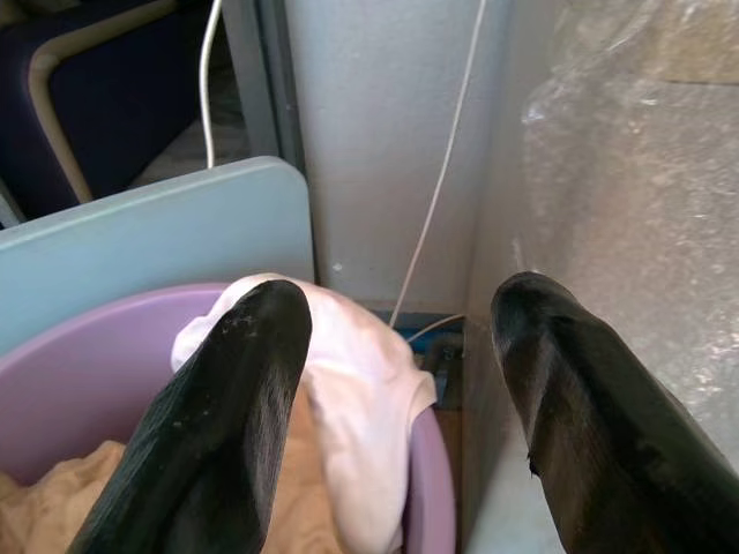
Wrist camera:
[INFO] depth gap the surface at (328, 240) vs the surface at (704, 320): 29.6 inches
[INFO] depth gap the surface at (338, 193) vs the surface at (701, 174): 28.1 inches
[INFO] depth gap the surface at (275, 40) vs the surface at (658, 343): 17.7 inches
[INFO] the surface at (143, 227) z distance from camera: 16.0 inches
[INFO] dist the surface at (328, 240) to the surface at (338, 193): 4.7 inches
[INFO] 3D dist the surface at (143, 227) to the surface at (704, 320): 16.4 inches
